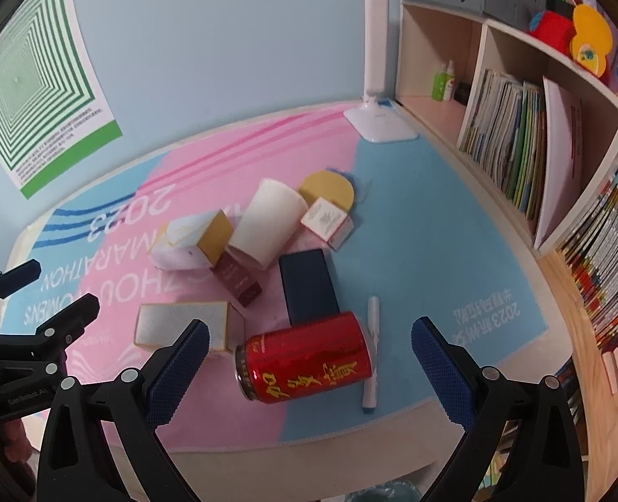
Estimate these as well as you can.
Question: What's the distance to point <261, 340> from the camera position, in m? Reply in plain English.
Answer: The distance from the camera to point <261, 340> is 0.194 m.

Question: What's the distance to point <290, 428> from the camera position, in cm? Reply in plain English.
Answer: Point <290, 428> is at a depth of 20.1 cm.

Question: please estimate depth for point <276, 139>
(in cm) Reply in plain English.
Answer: The z-distance from the camera to point <276, 139> is 45.7 cm.

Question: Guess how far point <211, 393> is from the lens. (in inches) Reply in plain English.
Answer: Point <211, 393> has a depth from the camera of 8.8 in.

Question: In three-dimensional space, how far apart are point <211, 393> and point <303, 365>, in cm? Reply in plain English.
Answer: The straight-line distance between point <211, 393> and point <303, 365> is 12.6 cm.

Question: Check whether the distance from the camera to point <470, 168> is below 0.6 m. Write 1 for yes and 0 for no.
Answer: 1

